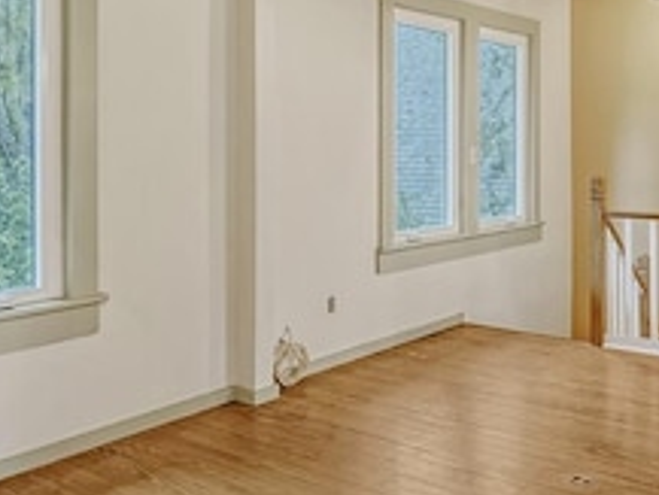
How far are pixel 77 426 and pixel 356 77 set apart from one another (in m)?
2.45

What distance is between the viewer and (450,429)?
4.09 meters

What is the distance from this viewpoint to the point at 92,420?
12.7 feet

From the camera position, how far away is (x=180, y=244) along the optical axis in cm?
421

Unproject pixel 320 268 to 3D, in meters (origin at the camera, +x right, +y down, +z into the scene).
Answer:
(-0.04, 0.10, 4.94)

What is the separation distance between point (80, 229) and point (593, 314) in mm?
3304

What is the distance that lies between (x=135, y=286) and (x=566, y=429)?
204 cm

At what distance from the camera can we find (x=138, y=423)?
13.4ft

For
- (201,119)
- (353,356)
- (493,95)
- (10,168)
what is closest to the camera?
(10,168)

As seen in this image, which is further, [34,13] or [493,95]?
[493,95]

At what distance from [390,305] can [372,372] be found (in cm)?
57

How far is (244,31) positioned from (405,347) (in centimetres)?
226

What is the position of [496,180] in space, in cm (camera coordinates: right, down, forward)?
(125, -51, 651)

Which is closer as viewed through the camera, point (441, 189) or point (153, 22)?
point (153, 22)

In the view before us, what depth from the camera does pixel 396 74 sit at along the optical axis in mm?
5433

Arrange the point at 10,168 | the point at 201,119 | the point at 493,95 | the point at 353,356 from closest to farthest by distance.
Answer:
1. the point at 10,168
2. the point at 201,119
3. the point at 353,356
4. the point at 493,95

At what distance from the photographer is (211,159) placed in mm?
4317

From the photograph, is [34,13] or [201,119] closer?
[34,13]

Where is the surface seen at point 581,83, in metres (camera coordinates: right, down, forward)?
(2.12, -1.38, 7.24)

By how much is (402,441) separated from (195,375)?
107 centimetres

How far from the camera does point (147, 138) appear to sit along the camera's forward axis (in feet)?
13.1

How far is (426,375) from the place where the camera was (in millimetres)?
4955

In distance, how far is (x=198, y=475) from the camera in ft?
11.8
